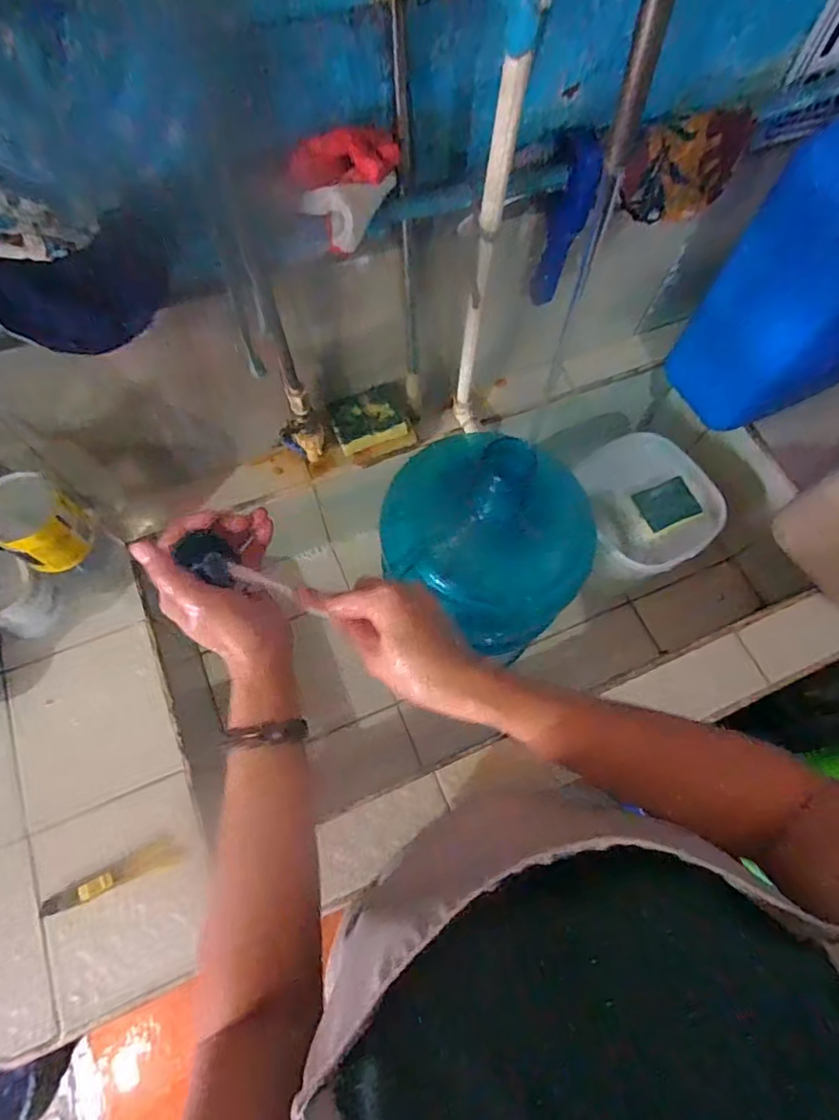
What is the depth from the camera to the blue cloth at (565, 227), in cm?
62.8
